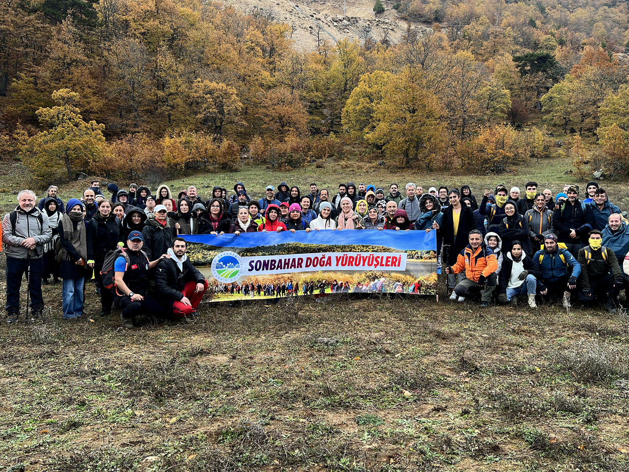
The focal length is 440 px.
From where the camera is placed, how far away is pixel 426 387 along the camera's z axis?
16.3 ft

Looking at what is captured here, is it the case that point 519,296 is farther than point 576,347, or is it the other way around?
point 519,296

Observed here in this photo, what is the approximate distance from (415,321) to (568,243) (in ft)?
12.5

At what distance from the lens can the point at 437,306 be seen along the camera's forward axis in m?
8.14

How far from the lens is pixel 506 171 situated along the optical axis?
126 ft

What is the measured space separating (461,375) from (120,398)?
12.8ft

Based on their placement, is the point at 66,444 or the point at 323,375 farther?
the point at 323,375

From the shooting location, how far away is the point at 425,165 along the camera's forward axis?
3980 cm

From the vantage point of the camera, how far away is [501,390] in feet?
15.8

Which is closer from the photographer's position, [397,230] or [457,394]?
[457,394]

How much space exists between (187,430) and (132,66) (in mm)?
48704

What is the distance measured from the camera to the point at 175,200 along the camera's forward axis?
1183cm

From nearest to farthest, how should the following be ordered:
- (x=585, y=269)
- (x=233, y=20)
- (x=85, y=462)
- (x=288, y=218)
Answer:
(x=85, y=462)
(x=585, y=269)
(x=288, y=218)
(x=233, y=20)

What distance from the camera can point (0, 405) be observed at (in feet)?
15.4

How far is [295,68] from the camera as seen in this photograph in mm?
56600

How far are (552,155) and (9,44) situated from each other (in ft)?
190

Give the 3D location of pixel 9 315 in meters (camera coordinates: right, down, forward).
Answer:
(-5.03, 1.31, 7.41)

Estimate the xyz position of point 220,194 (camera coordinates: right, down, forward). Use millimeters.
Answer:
(-2291, -1016, 10711)

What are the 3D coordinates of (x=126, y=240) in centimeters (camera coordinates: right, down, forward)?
(-321, 6, 761)

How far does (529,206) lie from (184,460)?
867 cm

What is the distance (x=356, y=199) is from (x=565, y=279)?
5464 mm

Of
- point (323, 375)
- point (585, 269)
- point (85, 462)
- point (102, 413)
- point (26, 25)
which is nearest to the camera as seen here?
point (85, 462)

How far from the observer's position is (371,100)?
50.5 meters
